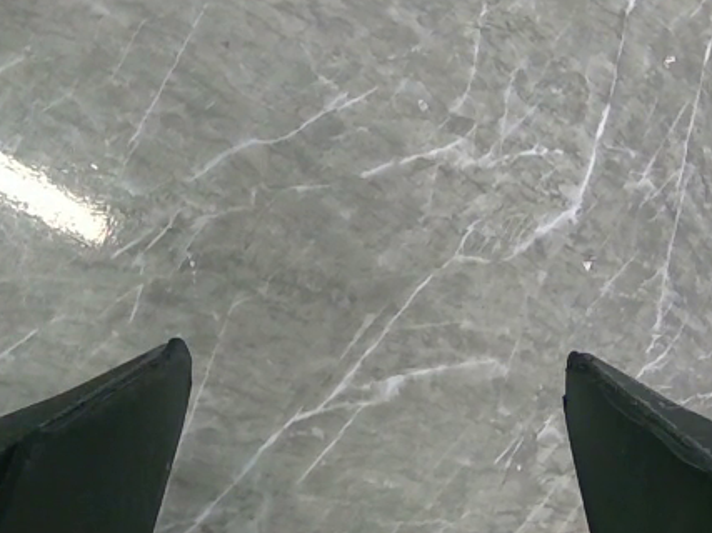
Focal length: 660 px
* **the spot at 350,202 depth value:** 397 millimeters
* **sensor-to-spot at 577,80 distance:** 485 millimeters
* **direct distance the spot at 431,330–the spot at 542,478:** 145 millimeters
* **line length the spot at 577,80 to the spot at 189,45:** 287 millimeters
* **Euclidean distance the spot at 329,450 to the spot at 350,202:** 148 millimeters
